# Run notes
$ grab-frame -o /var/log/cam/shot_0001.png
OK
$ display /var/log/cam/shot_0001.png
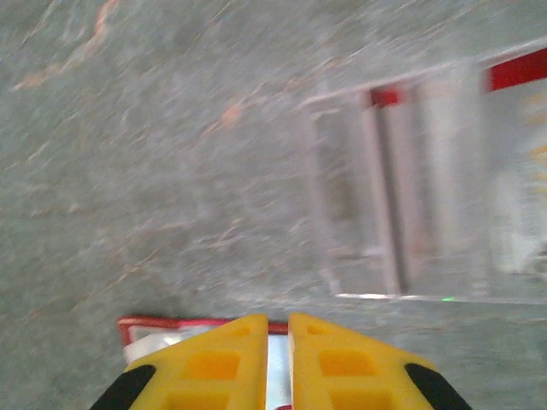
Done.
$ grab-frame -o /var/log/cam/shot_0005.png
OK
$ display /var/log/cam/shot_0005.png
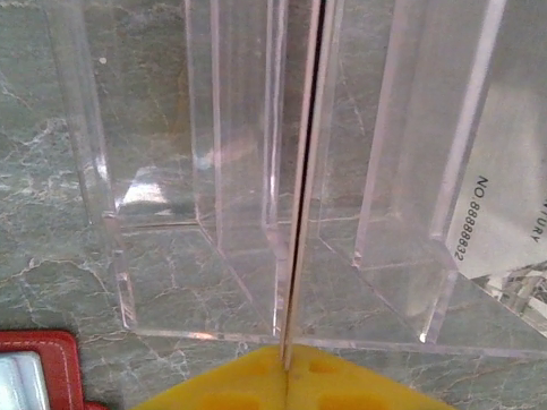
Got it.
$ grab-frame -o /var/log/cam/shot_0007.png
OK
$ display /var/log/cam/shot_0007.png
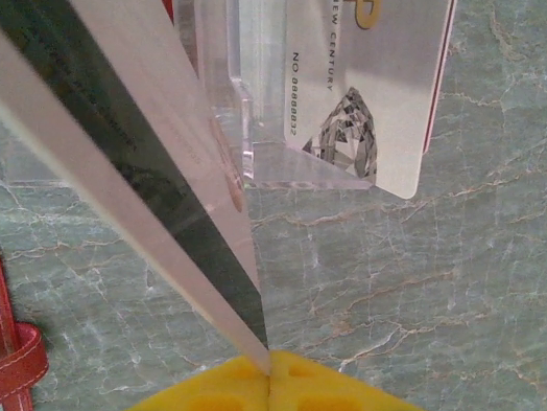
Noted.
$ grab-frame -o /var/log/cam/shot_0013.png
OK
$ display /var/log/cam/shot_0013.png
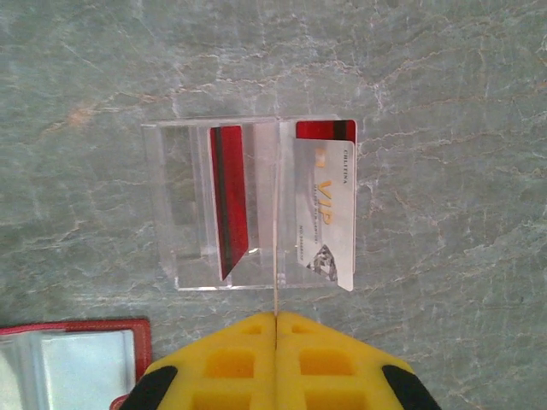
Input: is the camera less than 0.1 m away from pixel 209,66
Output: no
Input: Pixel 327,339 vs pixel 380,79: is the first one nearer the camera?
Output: yes
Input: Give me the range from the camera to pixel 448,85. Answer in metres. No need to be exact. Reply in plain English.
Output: The z-distance from the camera to pixel 448,85 is 0.26 m.
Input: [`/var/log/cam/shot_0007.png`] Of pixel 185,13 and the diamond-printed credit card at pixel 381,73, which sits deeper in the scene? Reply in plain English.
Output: Between pixel 185,13 and the diamond-printed credit card at pixel 381,73, the object deeper in the scene is pixel 185,13.
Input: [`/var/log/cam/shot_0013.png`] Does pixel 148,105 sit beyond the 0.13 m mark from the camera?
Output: yes
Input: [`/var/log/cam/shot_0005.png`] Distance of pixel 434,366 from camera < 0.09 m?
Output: no
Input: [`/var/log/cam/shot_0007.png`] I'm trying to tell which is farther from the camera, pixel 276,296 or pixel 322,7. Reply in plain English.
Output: Given pixel 276,296 and pixel 322,7, the farther one from the lens is pixel 276,296.
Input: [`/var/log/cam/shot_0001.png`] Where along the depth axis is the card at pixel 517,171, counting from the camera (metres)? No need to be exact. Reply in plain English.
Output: The card at pixel 517,171 appears at a camera distance of 0.14 m.
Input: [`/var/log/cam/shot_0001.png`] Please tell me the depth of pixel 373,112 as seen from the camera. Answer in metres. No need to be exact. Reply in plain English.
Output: Pixel 373,112 lies at roughly 0.19 m from the camera.
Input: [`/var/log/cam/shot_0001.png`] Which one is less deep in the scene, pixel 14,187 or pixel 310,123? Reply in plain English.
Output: Comparing how far pixel 14,187 and pixel 310,123 are from the camera, the nearer is pixel 310,123.
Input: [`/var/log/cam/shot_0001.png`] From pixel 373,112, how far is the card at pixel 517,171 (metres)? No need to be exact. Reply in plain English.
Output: A straight line from pixel 373,112 to the card at pixel 517,171 would be 0.08 m long.
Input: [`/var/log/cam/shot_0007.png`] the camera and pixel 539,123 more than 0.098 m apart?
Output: yes
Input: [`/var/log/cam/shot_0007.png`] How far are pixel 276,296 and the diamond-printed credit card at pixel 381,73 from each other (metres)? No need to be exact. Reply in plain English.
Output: The direct distance between pixel 276,296 and the diamond-printed credit card at pixel 381,73 works out to 0.13 m.
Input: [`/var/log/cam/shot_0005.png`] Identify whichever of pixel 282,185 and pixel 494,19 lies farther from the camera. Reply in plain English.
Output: Checking pixel 282,185 against pixel 494,19, the farther from the camera turns out to be pixel 282,185.
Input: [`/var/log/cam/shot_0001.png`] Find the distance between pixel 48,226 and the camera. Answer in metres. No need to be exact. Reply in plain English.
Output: From the lens, pixel 48,226 is about 0.28 m away.
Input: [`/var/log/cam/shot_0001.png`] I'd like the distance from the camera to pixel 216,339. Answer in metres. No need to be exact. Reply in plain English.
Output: The range from the camera to pixel 216,339 is 0.07 m.
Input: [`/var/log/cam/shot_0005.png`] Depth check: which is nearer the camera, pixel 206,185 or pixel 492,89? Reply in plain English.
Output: Looking at pixel 206,185 and pixel 492,89, what sits nearer the lens is pixel 492,89.
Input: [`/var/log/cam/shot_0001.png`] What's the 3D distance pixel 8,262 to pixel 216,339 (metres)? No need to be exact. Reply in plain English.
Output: The distance separating pixel 8,262 and pixel 216,339 is roughly 0.33 m.
